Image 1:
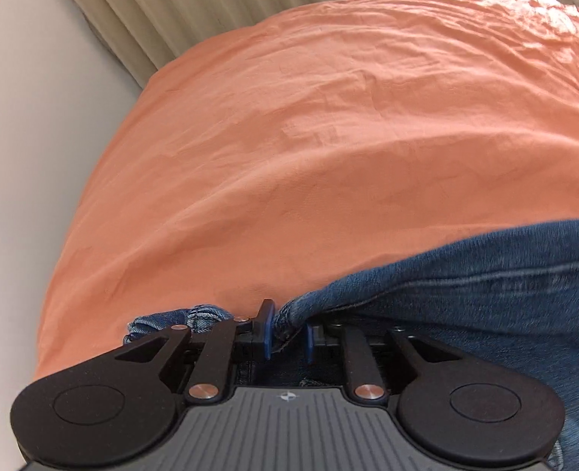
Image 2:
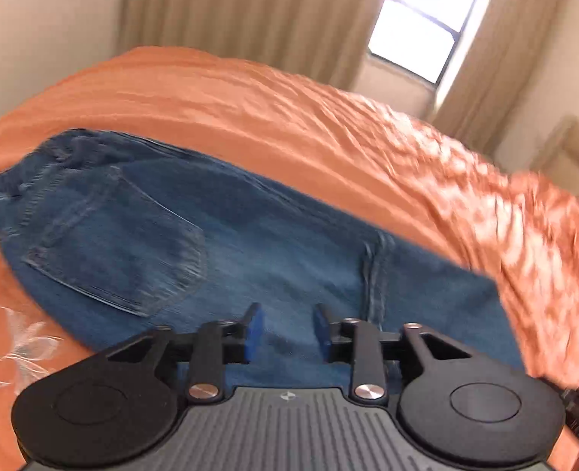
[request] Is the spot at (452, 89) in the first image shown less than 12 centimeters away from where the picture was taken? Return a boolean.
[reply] false
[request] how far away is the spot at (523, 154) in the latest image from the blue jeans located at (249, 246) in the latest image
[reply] 208.0 centimeters
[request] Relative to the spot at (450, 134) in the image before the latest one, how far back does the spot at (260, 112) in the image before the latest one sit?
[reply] 11.3 centimeters
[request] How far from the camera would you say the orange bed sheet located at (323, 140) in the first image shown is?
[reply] 23.0 centimeters
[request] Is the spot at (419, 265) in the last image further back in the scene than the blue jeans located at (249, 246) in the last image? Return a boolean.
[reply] true
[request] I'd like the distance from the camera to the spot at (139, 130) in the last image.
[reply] 36.5 centimeters
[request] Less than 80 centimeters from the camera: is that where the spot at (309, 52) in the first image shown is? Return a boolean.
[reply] true
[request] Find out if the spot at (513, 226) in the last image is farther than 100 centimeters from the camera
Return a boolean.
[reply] false
